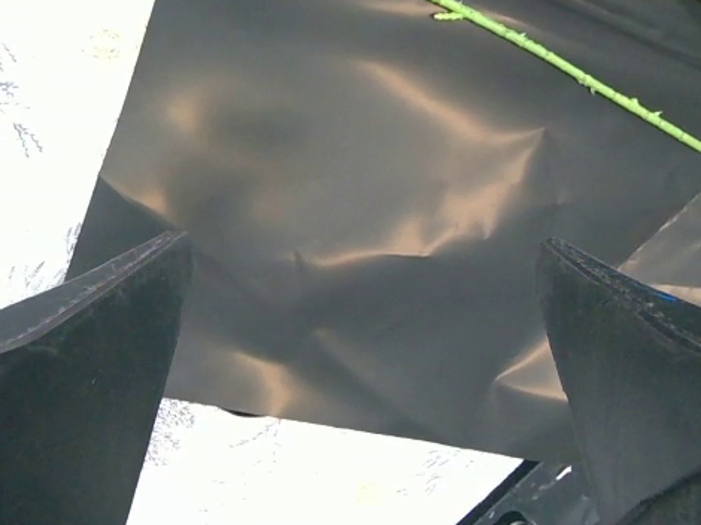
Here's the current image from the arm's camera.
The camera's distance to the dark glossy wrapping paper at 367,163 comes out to 302 millimetres.
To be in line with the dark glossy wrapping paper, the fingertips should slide 1 millimetre to the right.
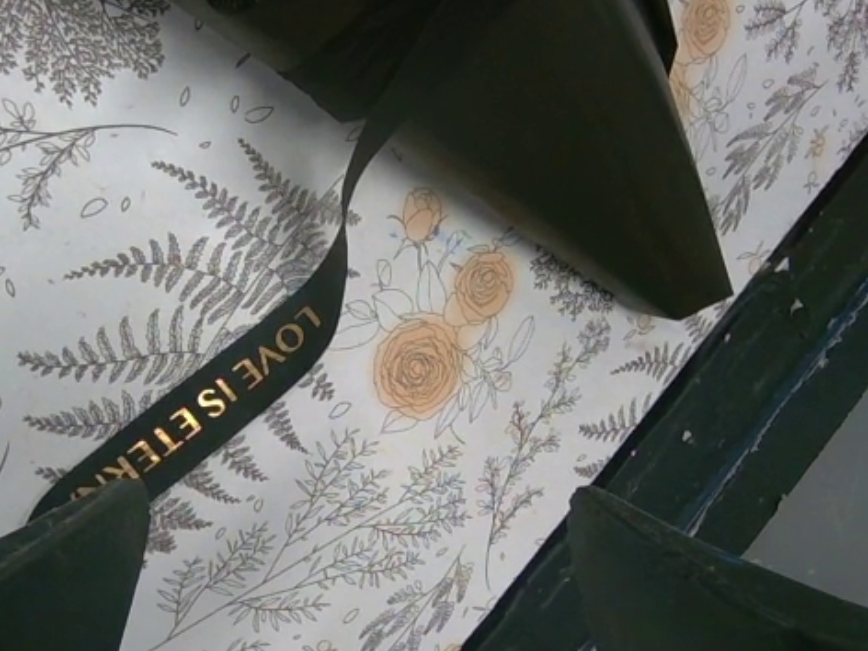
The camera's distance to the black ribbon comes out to 243 millimetres.
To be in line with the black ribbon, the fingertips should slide 53 millimetres to the left.
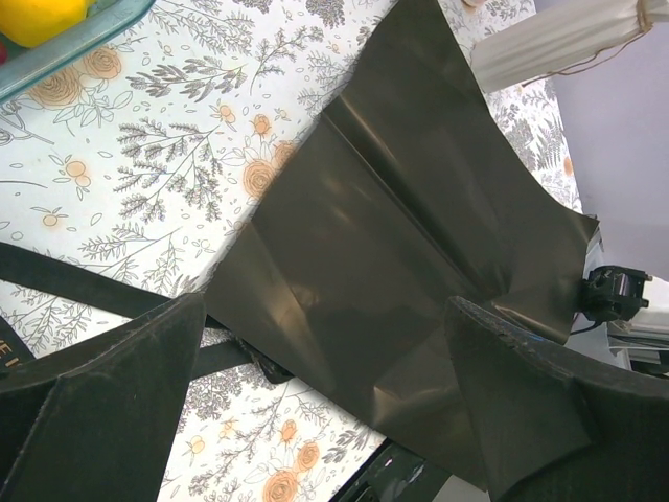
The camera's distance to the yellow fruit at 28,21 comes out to 243 millimetres.
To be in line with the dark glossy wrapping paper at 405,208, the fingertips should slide 100 millimetres to the right.
